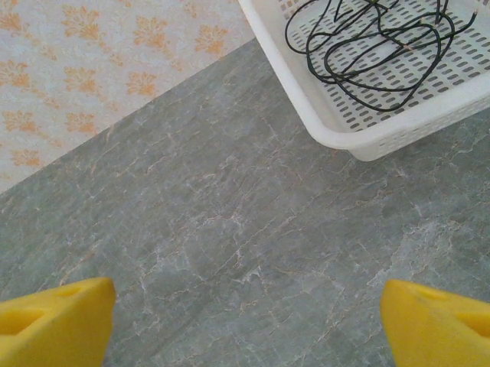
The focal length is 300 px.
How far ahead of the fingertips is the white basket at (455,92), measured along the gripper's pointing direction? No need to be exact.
About 0.14 m along the axis.
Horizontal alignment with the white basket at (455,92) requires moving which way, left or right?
Right, that's it.
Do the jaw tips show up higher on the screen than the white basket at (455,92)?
No.
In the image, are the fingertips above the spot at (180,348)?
Yes.
